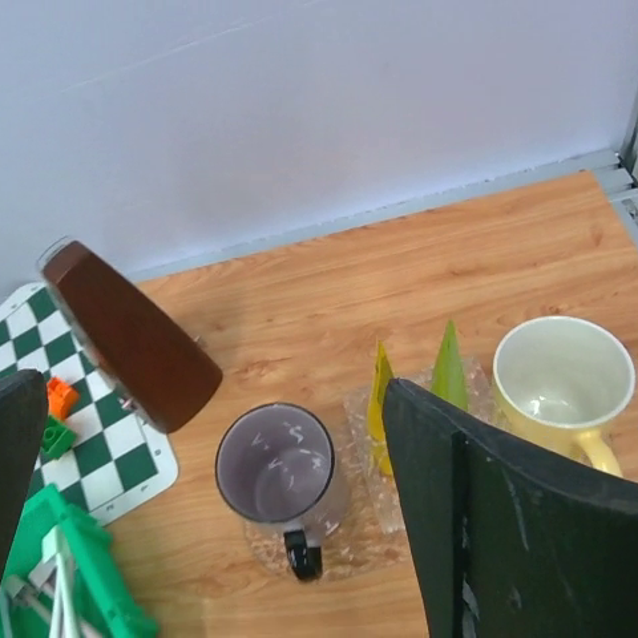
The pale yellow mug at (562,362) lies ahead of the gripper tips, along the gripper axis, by 15.5 cm.
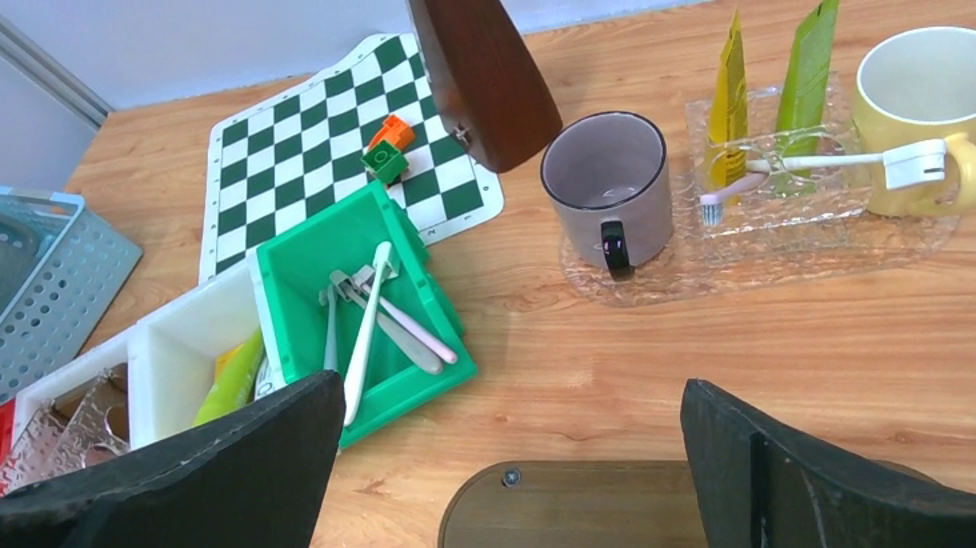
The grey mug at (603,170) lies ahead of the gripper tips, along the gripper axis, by 30.3 cm.
